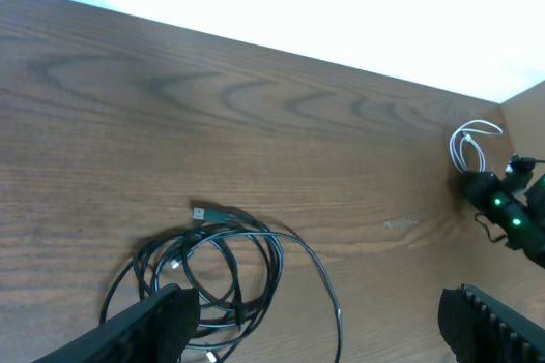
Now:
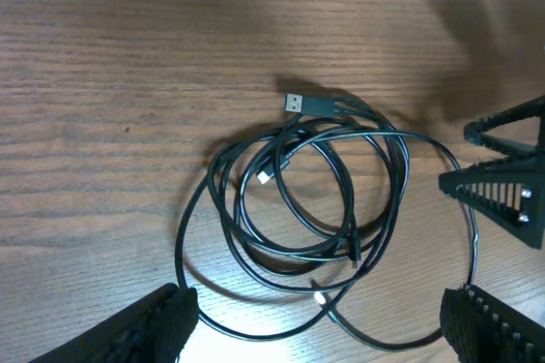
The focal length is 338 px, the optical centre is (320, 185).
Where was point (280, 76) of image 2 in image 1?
[192, 198]
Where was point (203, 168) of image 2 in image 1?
[130, 256]
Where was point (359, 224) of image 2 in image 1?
[244, 300]
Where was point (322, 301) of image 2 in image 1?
[213, 359]
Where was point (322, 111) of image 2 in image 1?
[218, 219]
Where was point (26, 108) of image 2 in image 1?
[12, 214]
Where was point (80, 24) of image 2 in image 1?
[62, 165]
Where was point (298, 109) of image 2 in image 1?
[201, 217]
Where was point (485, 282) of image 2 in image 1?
[352, 351]
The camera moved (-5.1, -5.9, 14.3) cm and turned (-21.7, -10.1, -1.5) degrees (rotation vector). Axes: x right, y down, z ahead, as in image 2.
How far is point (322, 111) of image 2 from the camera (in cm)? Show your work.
Match in image 1: (218, 219)
Lens distortion: small
Without the rotation = (218, 219) rotated by (21.7, 10.1, 1.5) degrees = (279, 87)
Disparity in x = 279 - 322 = -43 px
Pixels from centre = 279 - 320 = -41 px
Depth = (focal length * move right - pixels from centre * move ahead) / disparity = (338 * (-5.1) - (-41) * 14.3) / (-43) = (-1723.8 - (-586.3)) / (-43) = -1137.5 / (-43) = 26.5 cm
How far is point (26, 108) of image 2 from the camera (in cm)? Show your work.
Match in image 1: (12, 214)
Lens distortion: small
Without the rotation = (12, 214) rotated by (21.7, 10.1, 1.5) degrees = (98, 81)
Disparity in x = 98 - 26 = 72 px
Pixels from centre = 98 - 320 = -222 px
Depth = (focal length * move right - pixels from centre * move ahead) / disparity = (338 * (-5.1) - (-222) * 14.3) / 72 = (-1723.8 - (-3174.6)) / 72 = 1450.8 / 72 = 20.1 cm
